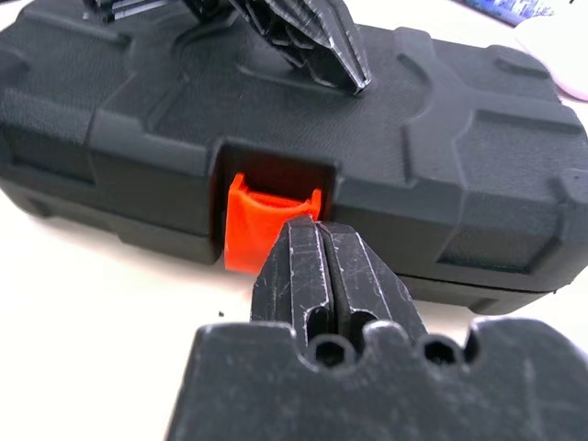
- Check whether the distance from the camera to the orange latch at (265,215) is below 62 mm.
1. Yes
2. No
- 2
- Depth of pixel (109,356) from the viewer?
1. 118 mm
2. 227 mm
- 1
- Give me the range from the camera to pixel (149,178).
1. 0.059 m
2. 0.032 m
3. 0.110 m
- 3
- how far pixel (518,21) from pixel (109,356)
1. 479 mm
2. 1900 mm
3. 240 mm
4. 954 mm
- 1
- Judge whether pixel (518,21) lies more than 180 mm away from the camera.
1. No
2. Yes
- 2
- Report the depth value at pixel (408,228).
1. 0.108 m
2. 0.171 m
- 1
